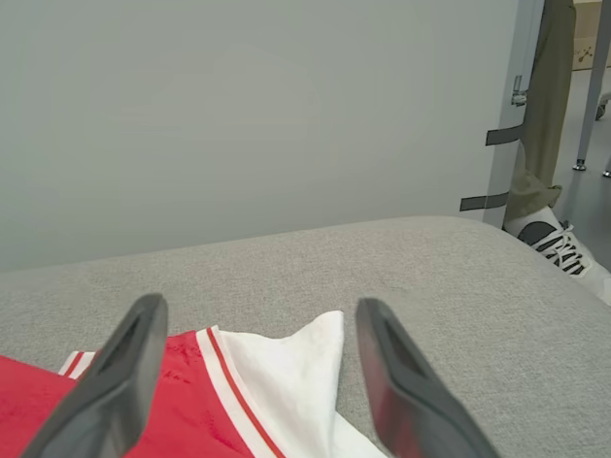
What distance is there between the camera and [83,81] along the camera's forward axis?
56.2cm

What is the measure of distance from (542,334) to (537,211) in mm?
591

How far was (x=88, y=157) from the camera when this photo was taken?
1.987 feet

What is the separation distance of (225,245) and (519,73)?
0.425 m

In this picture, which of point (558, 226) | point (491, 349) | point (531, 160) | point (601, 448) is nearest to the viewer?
point (601, 448)

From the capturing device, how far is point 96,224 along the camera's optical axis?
650mm

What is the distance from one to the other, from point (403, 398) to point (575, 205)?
4.903 feet

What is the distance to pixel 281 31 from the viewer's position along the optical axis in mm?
568

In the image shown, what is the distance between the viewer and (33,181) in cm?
61.1

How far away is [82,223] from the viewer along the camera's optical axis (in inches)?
25.44

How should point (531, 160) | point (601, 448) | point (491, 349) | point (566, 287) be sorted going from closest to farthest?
point (601, 448) → point (491, 349) → point (566, 287) → point (531, 160)

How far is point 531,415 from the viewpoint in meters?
0.275

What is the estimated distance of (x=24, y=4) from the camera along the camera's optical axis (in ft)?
1.689

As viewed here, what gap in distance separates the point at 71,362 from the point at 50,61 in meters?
0.414

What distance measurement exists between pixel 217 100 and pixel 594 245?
1005 millimetres

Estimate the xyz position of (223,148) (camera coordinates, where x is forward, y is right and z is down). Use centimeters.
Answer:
(62.4, -10.7, -10.4)

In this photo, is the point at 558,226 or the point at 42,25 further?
the point at 558,226

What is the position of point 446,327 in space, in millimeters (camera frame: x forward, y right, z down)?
(343, 97, 69)

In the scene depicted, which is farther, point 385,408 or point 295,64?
point 295,64

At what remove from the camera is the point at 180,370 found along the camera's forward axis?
290mm

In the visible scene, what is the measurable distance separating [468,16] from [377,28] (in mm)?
105

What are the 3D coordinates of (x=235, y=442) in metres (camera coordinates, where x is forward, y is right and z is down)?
(0.240, -0.036, 0.113)

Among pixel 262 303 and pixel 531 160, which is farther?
pixel 531 160
